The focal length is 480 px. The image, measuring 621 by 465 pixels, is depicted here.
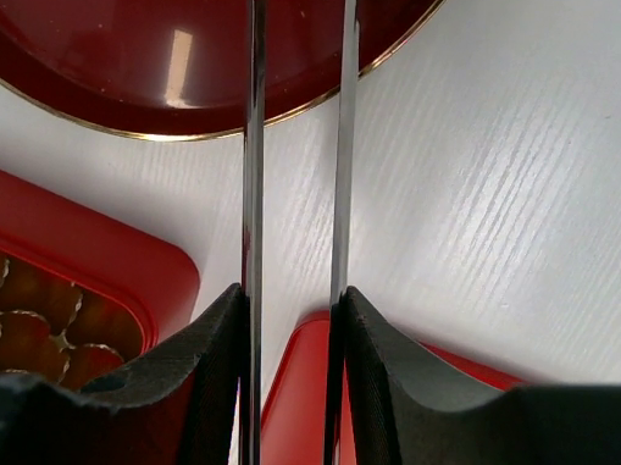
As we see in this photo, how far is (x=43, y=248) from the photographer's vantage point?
0.221 metres

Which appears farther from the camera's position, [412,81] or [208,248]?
[208,248]

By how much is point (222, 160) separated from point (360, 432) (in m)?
0.165

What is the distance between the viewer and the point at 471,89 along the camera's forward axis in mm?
209

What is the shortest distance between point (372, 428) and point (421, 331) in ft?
0.562

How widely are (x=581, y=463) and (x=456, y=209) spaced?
20.6cm

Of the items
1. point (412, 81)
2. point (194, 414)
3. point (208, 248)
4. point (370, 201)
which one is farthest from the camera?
point (208, 248)

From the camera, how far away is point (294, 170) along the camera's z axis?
237 millimetres

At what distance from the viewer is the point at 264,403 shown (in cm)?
29.3

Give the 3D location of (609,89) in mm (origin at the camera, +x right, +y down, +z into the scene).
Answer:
(125, -60, 200)

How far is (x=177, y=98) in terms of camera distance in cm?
23.0

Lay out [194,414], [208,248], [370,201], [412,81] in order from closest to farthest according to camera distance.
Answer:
1. [194,414]
2. [412,81]
3. [370,201]
4. [208,248]

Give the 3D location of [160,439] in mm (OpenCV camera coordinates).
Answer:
(-19, 27, 61)

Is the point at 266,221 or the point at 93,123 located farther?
the point at 266,221

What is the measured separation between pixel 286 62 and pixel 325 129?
0.116 feet

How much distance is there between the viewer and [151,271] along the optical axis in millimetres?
237

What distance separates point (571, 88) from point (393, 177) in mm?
83

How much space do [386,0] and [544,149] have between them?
0.311 feet

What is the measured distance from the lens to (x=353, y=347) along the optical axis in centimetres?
12.5

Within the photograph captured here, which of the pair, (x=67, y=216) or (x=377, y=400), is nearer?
(x=377, y=400)

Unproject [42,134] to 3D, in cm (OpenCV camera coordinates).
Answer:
(-14.6, -5.3, 25.6)

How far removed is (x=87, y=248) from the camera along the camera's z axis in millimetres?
234

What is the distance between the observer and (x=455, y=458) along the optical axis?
5.0 centimetres
